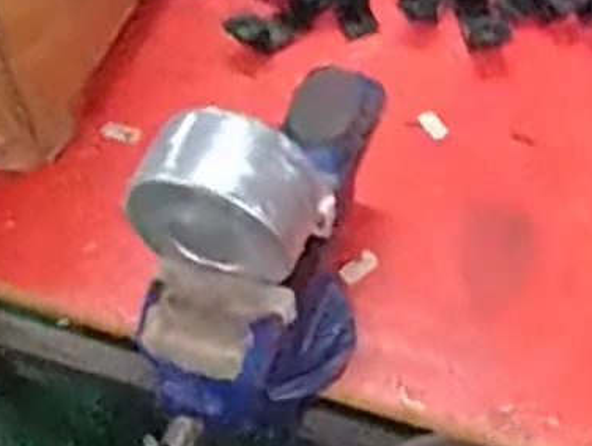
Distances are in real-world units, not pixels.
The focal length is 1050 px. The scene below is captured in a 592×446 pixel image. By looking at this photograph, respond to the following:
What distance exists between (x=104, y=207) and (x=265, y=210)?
0.182m

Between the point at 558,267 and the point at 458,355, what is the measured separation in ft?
0.226

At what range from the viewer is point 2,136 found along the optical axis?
0.530m

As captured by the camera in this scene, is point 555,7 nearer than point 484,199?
No

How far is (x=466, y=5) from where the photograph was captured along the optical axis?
0.600 meters

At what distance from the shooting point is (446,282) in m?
0.498

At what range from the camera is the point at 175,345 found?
1.258 ft

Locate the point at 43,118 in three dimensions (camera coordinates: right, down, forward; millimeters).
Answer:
(-125, -51, 530)

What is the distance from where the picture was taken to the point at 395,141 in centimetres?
54.9

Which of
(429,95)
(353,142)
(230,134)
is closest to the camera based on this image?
(230,134)

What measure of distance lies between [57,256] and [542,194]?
0.243m

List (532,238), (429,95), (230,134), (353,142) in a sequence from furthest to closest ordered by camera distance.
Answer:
(429,95), (532,238), (353,142), (230,134)

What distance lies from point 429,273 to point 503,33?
16.3 cm

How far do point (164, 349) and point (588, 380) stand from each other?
196mm

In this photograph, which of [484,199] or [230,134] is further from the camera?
[484,199]

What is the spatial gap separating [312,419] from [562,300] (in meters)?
0.131

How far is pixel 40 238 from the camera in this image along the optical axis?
1.731 ft

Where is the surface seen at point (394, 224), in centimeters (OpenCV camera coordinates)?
(4.9, 0.1, 51.7)

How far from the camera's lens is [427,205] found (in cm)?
52.5

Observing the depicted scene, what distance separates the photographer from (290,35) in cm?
59.9

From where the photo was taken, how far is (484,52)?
0.580 metres

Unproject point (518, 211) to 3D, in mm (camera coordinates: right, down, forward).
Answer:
(112, -6, 519)

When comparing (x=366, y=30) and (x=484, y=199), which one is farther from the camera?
(x=366, y=30)
